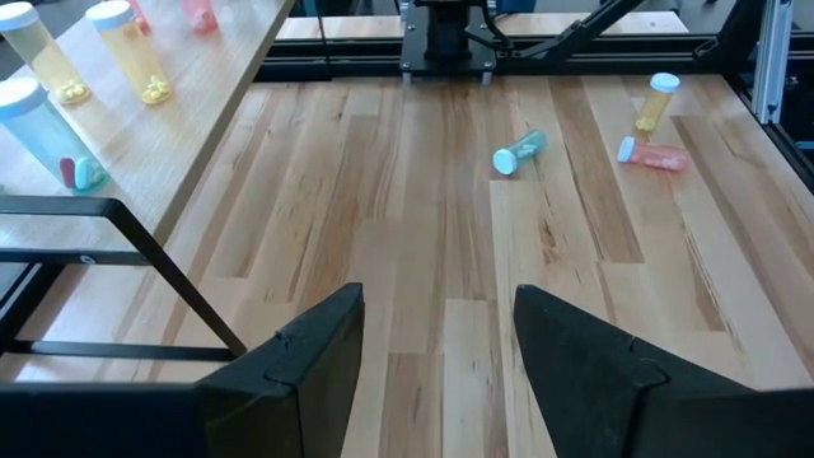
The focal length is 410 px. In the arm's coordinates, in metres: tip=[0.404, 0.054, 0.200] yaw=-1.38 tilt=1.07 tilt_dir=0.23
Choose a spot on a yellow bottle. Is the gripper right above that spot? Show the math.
Yellow bottle: at (154, 82)
Where the gripper would land: below the image
Error right in the image ≈ -0.194 m
Error up in the image ≈ 0.210 m
Image right, in the arm's axes = (cos(yaw), sin(yaw)) = (cos(-1.38), sin(-1.38)) = (0.190, -0.982)
Image up, in the arm's axes = (-sin(yaw), cos(yaw)) = (0.982, 0.190)
Move = error right · image right + error up · image up = -0.194 · (0.190, -0.982) + 0.210 · (0.982, 0.190) = (0.169, 0.230) m
Goal = tip + move = (0.404, 0.054) + (0.169, 0.230) = (0.573, 0.284) m
Length of the move = √(0.169² + 0.230²) = 0.285 m
Lined up (within 0.02 m)? 0.285 ≥ 0.02, so no
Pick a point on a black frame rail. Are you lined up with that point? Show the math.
Black frame rail: at (48, 261)
Where the gripper would land: below the image
Error right in the image ≈ -0.208 m
Error up in the image ≈ 0.073 m
Image right, in the arm's axes = (cos(yaw), sin(yaw)) = (cos(-1.38), sin(-1.38)) = (0.190, -0.982)
Image up, in the arm's axes = (-sin(yaw), cos(yaw)) = (0.982, 0.190)
Move = error right · image right + error up · image up = -0.208 · (0.190, -0.982) + 0.073 · (0.982, 0.190) = (0.032, 0.218) m
Goal = tip + move = (0.404, 0.054) + (0.032, 0.218) = (0.436, 0.272) m
Length of the move = √(0.032² + 0.218²) = 0.220 m
Lined up (within 0.02 m)? 0.220 ≥ 0.02, so no
